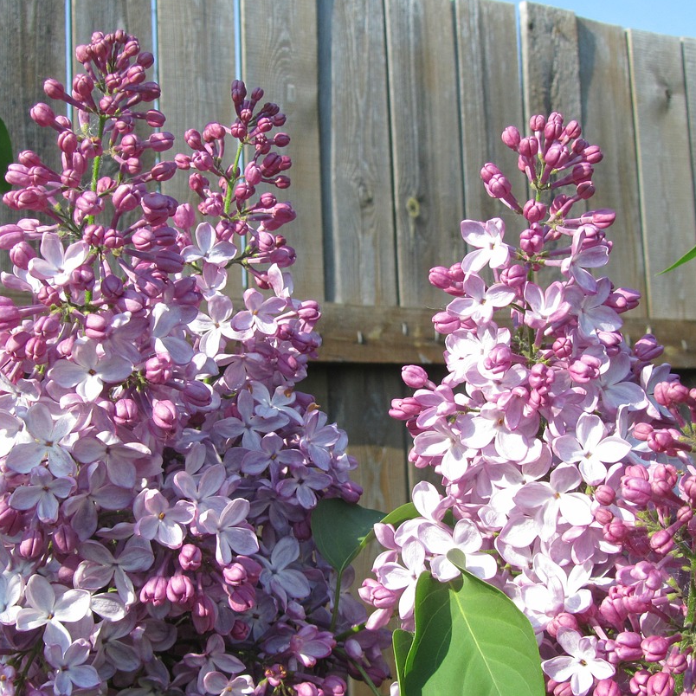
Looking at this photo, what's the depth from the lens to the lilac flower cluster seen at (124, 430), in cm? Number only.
42.1

